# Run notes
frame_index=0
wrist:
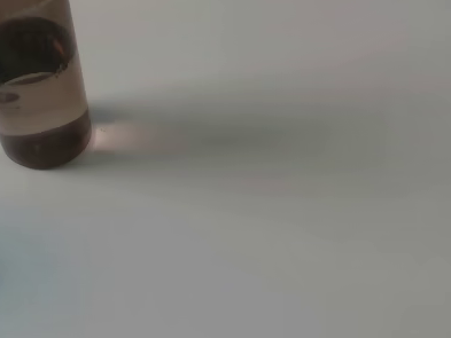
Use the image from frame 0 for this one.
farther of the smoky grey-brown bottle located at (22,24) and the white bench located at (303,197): the white bench
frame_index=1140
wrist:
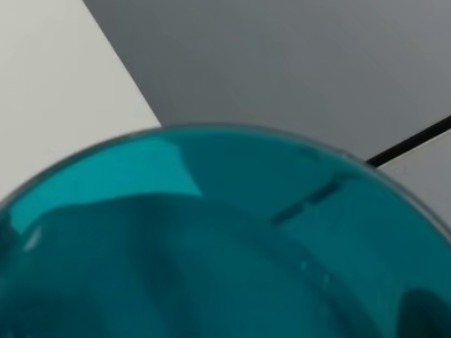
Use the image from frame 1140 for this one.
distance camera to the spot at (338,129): 39 centimeters
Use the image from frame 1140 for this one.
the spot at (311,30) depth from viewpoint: 38 centimeters
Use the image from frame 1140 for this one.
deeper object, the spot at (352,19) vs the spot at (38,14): the spot at (352,19)
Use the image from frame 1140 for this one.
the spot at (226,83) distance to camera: 44 centimeters
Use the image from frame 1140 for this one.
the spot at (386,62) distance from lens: 36 centimeters
